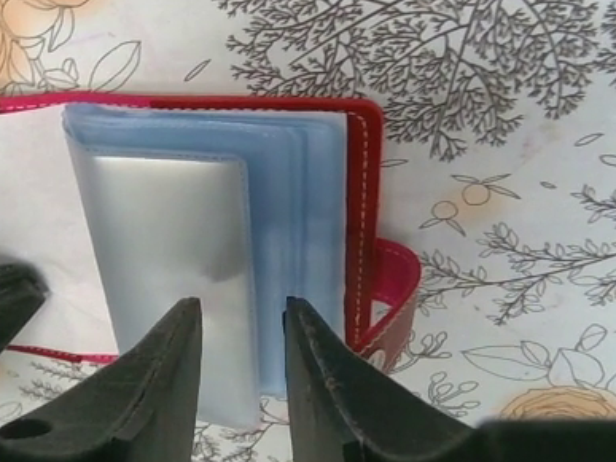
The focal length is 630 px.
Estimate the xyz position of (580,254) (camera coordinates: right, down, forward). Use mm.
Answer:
(71, 6, 170)

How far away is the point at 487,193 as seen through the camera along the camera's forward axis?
0.538ft

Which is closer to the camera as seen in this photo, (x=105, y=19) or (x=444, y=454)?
(x=444, y=454)

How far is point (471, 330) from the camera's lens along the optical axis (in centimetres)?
19.1

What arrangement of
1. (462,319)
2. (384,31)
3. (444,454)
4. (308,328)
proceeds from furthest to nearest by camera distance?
1. (462,319)
2. (384,31)
3. (308,328)
4. (444,454)

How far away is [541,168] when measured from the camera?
0.16 m

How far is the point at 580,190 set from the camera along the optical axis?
16.0cm

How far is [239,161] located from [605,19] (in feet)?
0.28

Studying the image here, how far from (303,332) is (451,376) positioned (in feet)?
0.32

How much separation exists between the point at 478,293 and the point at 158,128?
10.0 cm

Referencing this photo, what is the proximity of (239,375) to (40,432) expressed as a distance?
132 millimetres

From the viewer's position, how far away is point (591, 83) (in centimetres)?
14.5

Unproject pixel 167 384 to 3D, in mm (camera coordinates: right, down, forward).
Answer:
(-22, 24, 96)

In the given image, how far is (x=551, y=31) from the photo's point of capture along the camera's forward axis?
0.457 ft

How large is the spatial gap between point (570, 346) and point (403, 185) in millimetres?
72

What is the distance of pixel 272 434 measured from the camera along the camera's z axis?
235 mm

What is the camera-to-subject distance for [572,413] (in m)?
0.20

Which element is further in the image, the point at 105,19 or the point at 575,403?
the point at 575,403

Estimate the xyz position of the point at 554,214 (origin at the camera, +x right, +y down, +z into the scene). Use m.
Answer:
(0.062, -0.004, 0.165)

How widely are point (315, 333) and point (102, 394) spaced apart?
4.5 cm

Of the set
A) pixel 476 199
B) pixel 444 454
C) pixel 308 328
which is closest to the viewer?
pixel 444 454

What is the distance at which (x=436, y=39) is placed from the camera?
0.14 meters

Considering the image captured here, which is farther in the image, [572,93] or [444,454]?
[572,93]
